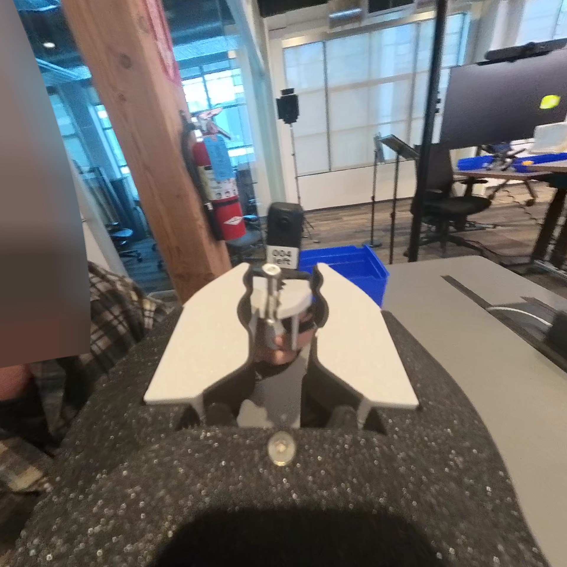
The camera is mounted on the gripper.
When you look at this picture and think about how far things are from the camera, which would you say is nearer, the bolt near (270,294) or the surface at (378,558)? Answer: surface at (378,558)
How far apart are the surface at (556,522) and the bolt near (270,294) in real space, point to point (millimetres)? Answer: 371
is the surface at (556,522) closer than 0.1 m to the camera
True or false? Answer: false
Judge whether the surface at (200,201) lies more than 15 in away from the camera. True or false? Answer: true
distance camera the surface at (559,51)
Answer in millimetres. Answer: 2988
